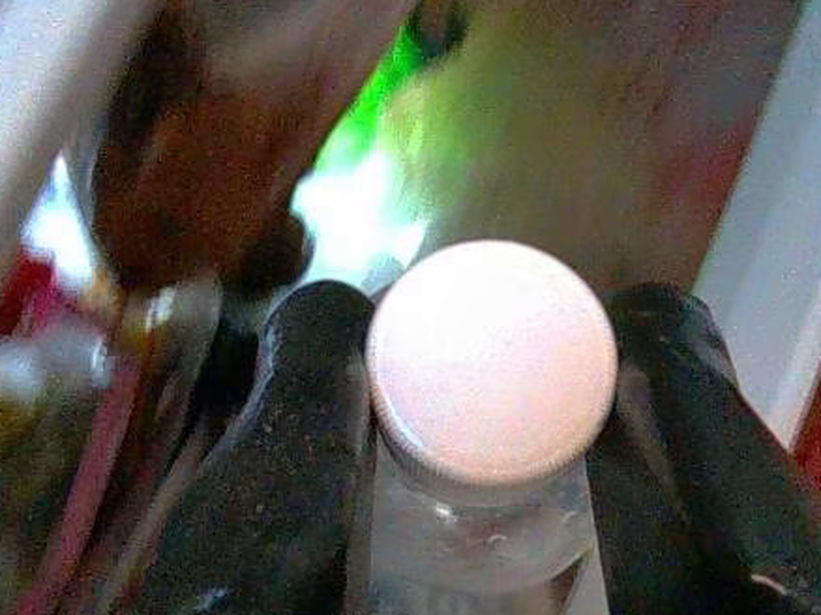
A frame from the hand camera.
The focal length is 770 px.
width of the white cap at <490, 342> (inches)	1.1
